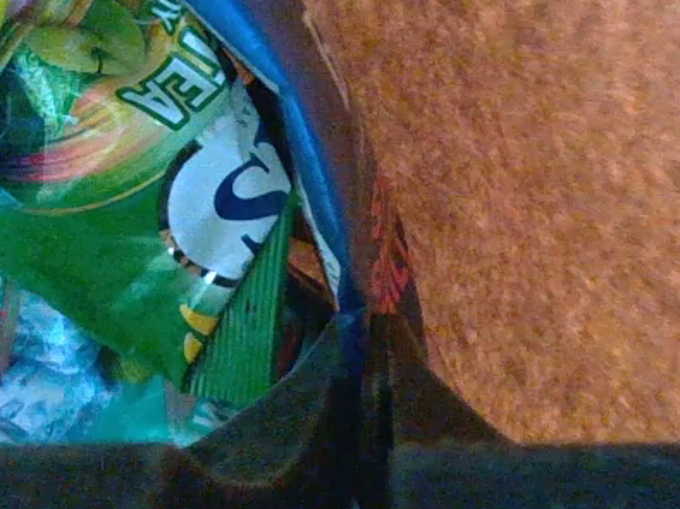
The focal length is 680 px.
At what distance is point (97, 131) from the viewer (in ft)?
0.397

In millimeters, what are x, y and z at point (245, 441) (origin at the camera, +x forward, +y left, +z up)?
(79, 11, -21)

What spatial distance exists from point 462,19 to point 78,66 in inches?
3.15

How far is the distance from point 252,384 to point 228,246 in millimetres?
33

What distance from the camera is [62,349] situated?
0.494 ft

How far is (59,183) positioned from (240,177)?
1.25 inches

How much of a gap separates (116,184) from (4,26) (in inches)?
1.20

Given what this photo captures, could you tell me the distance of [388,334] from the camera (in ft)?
0.406

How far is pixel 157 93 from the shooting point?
0.125 metres

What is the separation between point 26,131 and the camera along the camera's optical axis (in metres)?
0.118

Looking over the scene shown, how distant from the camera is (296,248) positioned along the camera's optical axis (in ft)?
0.483

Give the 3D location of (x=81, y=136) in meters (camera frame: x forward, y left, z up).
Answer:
(0.120, 0.044, 0.020)

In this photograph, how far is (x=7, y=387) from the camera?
0.483ft

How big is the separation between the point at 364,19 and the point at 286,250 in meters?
0.078

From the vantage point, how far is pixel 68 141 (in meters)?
0.120

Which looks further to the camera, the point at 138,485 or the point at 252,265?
the point at 252,265

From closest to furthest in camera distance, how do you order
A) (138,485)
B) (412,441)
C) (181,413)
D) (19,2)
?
1. (138,485)
2. (412,441)
3. (19,2)
4. (181,413)

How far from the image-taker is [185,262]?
0.442ft

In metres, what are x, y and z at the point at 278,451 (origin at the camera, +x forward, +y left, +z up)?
(0.075, 0.007, -0.021)

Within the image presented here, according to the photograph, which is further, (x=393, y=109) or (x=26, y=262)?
(x=393, y=109)

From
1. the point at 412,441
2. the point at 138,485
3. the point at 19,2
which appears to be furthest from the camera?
the point at 19,2

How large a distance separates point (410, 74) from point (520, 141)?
0.144ft
